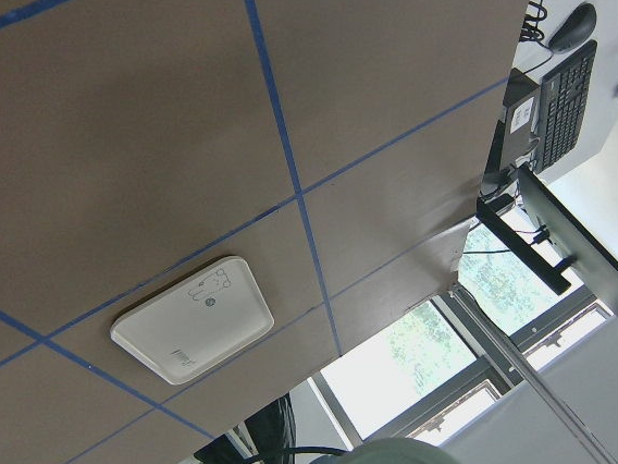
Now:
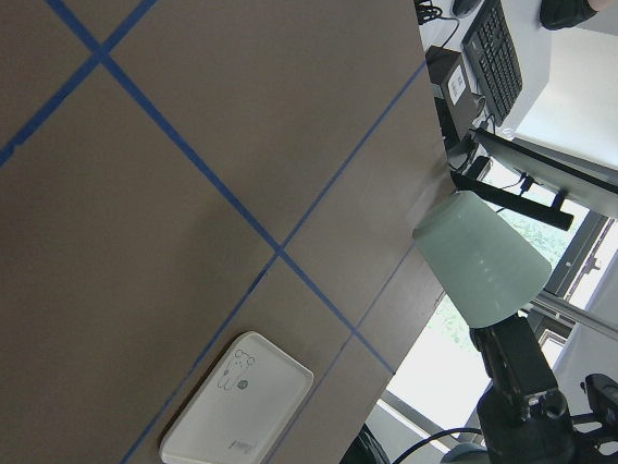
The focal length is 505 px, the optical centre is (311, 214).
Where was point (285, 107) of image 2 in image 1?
[367, 60]
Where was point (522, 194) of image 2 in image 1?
[532, 245]
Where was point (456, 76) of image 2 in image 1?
[525, 107]
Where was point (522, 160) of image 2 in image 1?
[550, 211]
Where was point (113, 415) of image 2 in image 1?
[87, 276]
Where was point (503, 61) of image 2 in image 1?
[570, 113]
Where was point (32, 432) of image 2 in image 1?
[10, 258]
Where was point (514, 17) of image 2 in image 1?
[598, 76]
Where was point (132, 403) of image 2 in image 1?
[108, 273]
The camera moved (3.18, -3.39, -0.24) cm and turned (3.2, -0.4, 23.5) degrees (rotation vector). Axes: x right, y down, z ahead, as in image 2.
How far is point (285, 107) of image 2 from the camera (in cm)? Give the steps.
Same point in image 1: (367, 60)
Lens distortion: small
With the camera's turn undone = (367, 60) rotated by (-3.2, 0.4, -23.5) degrees = (310, 80)
Disparity in y = 80 − 107 = -27 px
Pixels from centre = 80 − 214 = -134 px
Depth = (focal length × move down − pixels from centre × move ahead) / disparity = (505 × (-3.39) − (-134) × (-0.24)) / (-27) = (-1711.95 − 32.16) / (-27) = -1744.11 / (-27) = 64.6 cm
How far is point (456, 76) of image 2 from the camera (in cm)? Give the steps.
Same point in image 1: (525, 107)
Lens distortion: small
With the camera's turn undone = (525, 107) rotated by (-3.2, 0.4, -23.5) degrees = (472, 59)
Disparity in y = 59 − 76 = -17 px
Pixels from centre = 59 − 214 = -155 px
Depth = (focal length × move down − pixels from centre × move ahead) / disparity = (505 × (-3.39) − (-155) × (-0.24)) / (-17) = (-1711.95 − 37.2) / (-17) = -1749.15 / (-17) = 102.9 cm
